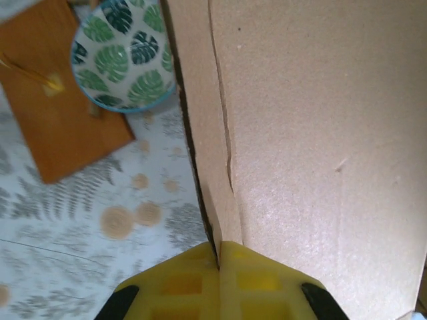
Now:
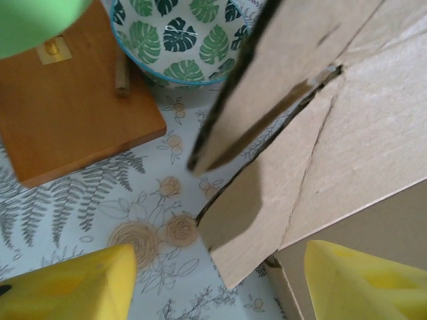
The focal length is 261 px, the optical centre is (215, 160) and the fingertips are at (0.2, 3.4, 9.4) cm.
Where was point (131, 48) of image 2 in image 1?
[97, 76]
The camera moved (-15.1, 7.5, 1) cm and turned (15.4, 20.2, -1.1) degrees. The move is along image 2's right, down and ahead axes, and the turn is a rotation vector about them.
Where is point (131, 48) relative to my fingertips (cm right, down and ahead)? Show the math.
Same point in image 1: (97, 76)
Lens distortion: small
Corrected for the turn = (97, 76) rotated by (-15.4, -20.2, 1.1) degrees = (-28, 134)
Parallax in x = -28 - 131 = -159 px
Pixels from centre = -28 - 215 = -243 px
Depth = (focal length · move right - pixels from centre · move ahead) / parallax = (261 · (-15.1) - (-243) · 1) / (-159) = (-3941.1 - (-243)) / (-159) = -3698.1 / (-159) = 23.3 cm
Right of the camera = (x - centre x) · depth / focal length = (131 - 215) · 23.3 / 261 = -7.5 cm
Down from the camera = (y - centre y) · depth / focal length = (48 - 160) · 23.3 / 261 = -10.0 cm
Offset = (right, down, depth) - fingertips = (-7.5, -10.0, 23.3) - (0.2, 3.4, 9.4) = (-7.7, -13.4, 13.9) cm
If I closed now, would that point be between the fingertips? no
